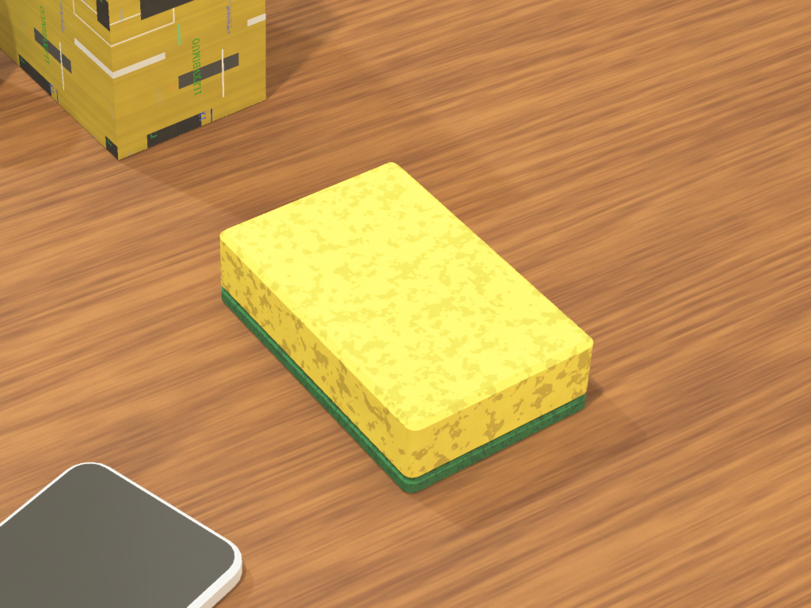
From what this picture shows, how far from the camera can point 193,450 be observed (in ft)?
2.239

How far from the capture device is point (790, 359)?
0.726 metres

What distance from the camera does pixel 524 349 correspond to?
0.679 m

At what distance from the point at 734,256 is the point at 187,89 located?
0.693 ft

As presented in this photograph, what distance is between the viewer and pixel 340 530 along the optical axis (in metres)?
0.660

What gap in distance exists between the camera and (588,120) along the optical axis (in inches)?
32.38

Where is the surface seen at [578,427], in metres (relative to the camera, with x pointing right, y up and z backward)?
(0.057, -0.041, -0.697)

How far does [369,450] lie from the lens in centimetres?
68.1

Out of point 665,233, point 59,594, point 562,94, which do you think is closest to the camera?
point 59,594

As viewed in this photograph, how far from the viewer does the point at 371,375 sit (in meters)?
0.667

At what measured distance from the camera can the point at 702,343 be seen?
28.74 inches

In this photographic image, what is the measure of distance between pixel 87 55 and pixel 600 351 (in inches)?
8.58

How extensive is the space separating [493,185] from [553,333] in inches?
4.69

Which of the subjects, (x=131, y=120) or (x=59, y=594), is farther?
(x=131, y=120)

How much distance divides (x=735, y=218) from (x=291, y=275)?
0.179m

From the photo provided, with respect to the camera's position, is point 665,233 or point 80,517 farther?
point 665,233

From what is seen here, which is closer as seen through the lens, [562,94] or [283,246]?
[283,246]

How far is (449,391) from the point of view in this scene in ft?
2.175

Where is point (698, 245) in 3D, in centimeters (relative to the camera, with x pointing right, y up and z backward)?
(10.6, 2.1, -76.9)

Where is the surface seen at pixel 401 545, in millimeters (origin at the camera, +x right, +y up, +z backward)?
(-1, -75, -656)

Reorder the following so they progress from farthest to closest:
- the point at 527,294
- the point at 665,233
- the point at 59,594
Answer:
the point at 665,233 → the point at 527,294 → the point at 59,594

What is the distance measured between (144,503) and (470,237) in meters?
0.147

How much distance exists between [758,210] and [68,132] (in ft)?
0.853
